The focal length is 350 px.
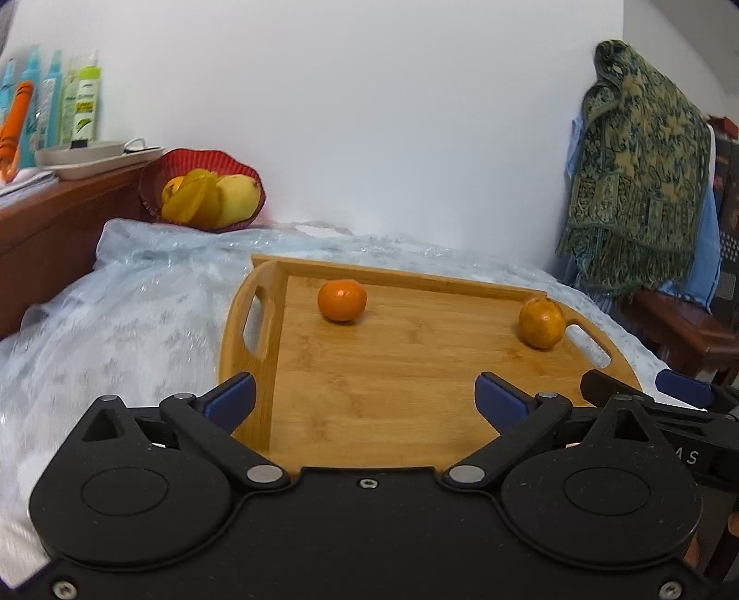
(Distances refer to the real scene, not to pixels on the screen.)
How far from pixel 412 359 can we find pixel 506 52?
2.298 ft

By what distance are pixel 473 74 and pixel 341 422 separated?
27.66 inches

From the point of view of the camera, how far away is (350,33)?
20.96 inches

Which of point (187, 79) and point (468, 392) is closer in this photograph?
point (468, 392)

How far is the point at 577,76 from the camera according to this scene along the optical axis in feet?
1.975

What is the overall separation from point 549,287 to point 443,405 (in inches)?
17.75

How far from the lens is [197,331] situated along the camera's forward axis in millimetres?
252

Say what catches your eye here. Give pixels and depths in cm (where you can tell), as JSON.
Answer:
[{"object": "wooden cabinet", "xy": [51, 222]}, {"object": "cloth", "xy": [139, 314], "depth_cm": 26.2}, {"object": "tray", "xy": [407, 383], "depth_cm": 24.4}]

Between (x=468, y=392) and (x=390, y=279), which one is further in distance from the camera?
(x=390, y=279)

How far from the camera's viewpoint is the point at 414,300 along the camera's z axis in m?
0.367

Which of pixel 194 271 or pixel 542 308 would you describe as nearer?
pixel 542 308

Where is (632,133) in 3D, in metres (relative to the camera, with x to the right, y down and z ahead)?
(0.619, -0.367, 0.563)

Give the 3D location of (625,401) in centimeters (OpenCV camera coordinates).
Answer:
(7.7, 3.3, 7.8)

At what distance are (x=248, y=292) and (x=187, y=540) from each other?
0.228 m

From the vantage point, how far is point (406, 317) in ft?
1.083

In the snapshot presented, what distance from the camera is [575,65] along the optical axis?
0.589 meters

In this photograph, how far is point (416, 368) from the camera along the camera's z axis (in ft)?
0.860

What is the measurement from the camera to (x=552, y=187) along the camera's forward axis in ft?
2.370
